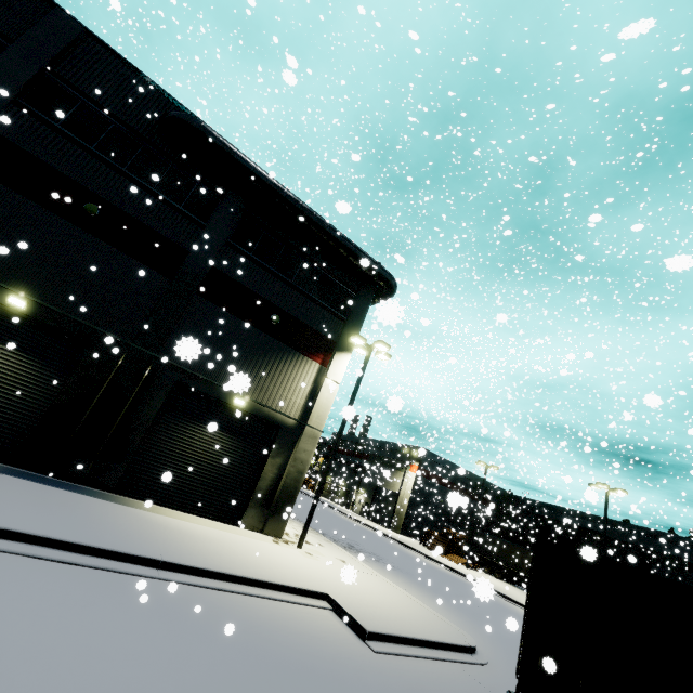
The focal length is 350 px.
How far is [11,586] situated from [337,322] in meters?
14.6

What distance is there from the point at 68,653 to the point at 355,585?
9835 millimetres

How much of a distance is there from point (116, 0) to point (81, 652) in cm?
865

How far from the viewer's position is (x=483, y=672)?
9.76 m

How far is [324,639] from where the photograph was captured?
8.05 metres

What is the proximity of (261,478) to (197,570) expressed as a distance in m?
6.62

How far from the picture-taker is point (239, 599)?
841cm

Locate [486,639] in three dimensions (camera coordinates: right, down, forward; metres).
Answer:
(5.33, 11.13, 13.17)

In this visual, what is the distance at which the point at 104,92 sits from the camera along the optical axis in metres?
13.5

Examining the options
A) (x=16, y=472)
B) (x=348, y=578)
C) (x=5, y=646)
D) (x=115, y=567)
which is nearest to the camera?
(x=348, y=578)

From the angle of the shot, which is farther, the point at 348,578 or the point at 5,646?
the point at 5,646

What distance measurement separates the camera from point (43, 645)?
185 inches

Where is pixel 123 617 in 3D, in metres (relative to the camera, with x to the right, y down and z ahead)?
(-3.83, 4.66, 5.96)

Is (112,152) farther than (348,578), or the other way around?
(112,152)

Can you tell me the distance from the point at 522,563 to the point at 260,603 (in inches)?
1525

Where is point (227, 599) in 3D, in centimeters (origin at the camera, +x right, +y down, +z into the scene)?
(-279, 596, 816)

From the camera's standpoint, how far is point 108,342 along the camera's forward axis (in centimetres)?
681

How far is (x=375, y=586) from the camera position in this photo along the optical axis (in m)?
13.4

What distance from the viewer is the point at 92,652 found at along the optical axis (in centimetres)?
490

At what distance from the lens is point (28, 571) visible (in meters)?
6.23

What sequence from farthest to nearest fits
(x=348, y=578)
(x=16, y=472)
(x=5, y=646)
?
(x=16, y=472), (x=5, y=646), (x=348, y=578)

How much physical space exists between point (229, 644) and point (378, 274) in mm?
15899

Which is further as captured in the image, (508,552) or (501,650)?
(508,552)
